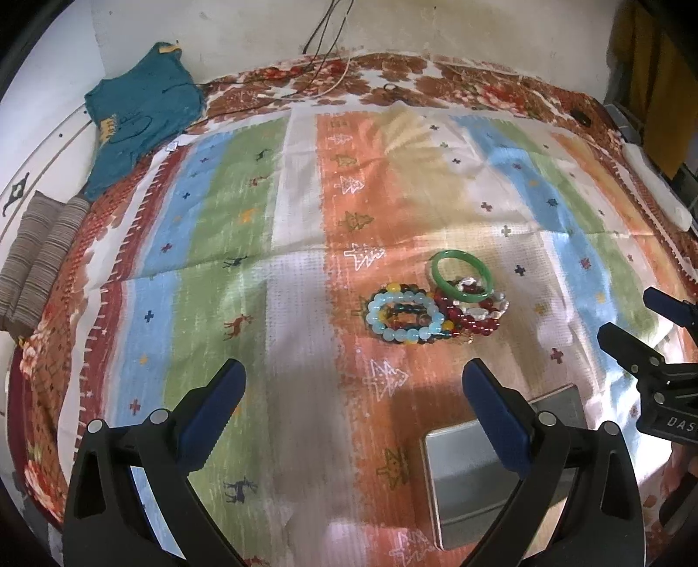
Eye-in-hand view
1. Could you estimate how far the spot at pixel (399, 196) is from the camera?
348 millimeters or so.
2. Determine the distance from the striped cloth at pixel (244, 244) to the spot at pixel (542, 137).
The distance is about 750 millimeters.
3. Find the depth of the floral bedspread at pixel (392, 74).
598 millimeters.
4. What's the distance to the striped cloth at pixel (244, 244) from the camera position?
Estimated at 305 millimeters.
